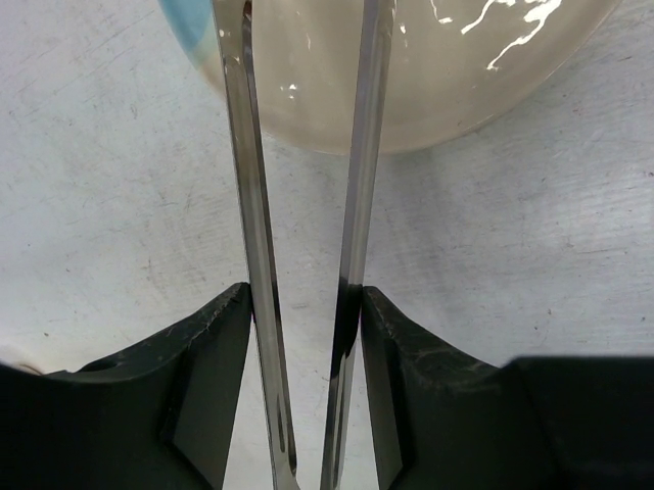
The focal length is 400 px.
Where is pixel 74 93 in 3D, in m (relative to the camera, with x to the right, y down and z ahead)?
(-0.159, -0.101, 0.257)

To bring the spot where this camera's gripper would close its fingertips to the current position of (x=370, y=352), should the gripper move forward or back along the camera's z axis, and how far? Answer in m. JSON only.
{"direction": "back", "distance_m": 0.033}

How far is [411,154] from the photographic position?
0.602 feet

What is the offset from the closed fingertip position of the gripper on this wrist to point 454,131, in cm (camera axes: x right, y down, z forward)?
(6.0, -6.4, 1.1)

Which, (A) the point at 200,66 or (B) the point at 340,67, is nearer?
(B) the point at 340,67

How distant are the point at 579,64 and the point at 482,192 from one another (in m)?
0.058

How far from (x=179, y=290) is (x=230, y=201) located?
0.090 m

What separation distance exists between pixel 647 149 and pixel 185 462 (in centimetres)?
18.2

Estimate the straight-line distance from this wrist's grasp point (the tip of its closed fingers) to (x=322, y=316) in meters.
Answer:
0.095

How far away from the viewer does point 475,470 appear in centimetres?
4.7

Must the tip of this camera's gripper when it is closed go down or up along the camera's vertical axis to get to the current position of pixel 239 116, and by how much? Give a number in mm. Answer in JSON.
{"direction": "up", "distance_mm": 63}

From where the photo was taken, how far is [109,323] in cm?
33.9

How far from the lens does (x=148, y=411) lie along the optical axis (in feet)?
0.207

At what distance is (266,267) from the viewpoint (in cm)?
16.2

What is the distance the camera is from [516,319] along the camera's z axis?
0.192 m

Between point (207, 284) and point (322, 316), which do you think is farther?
point (207, 284)

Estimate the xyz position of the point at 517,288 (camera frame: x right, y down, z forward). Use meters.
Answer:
(0.092, 0.018, 0.186)

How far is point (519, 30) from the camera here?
0.469 ft

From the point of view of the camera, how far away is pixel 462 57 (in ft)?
0.505

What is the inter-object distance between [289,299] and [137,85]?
155 millimetres

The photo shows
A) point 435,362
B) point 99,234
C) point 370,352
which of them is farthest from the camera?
point 99,234

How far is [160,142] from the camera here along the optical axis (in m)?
0.242

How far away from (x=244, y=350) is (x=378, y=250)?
97mm

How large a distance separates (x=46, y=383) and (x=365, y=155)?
108 mm

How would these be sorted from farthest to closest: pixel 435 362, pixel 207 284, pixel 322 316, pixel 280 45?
pixel 207 284
pixel 322 316
pixel 280 45
pixel 435 362

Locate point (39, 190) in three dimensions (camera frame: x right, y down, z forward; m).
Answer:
(-0.220, -0.046, 0.311)

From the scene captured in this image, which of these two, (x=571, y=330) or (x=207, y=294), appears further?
(x=207, y=294)
